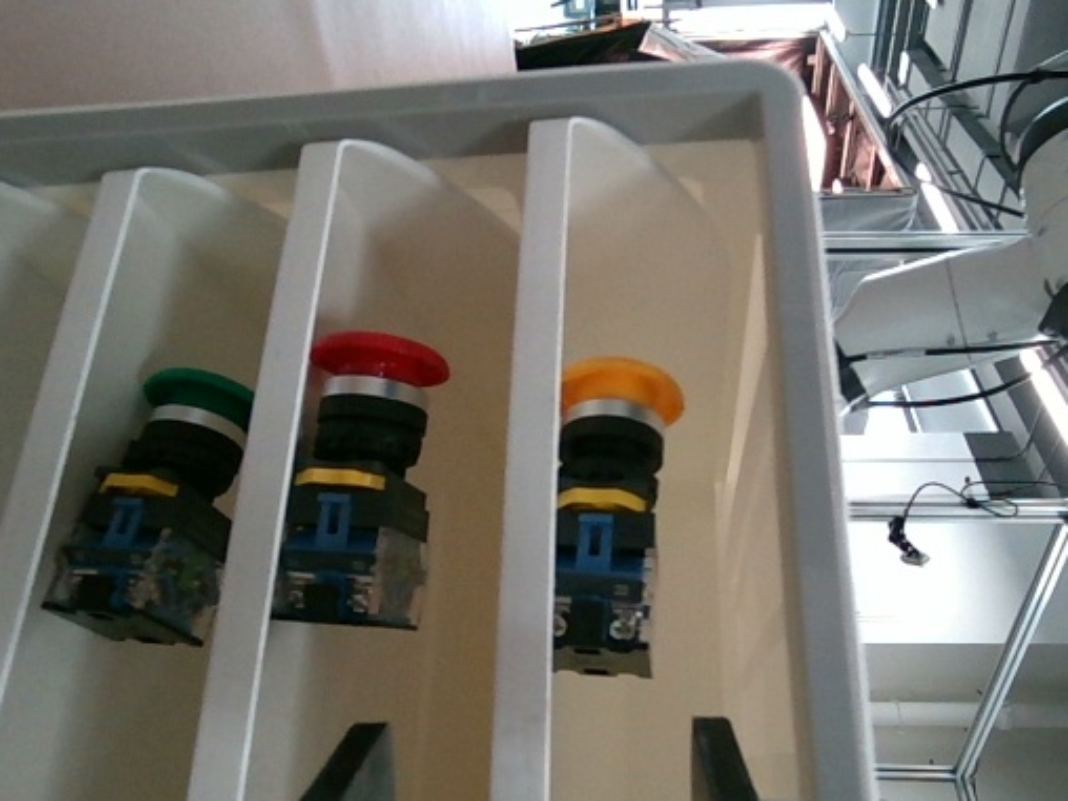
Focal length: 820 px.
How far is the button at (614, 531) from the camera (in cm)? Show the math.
True span: about 8.3 cm
Endpoints: (607, 676), (624, 357)
Apparent span = sqrt((624 - 607)^2 + (676 - 357)^2) = 319 px
Depth = focal length * true span / apparent span = 820 * 8.3 / 319 = 21.3 cm
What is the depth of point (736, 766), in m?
0.14
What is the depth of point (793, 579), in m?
0.18
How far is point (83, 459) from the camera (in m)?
0.22
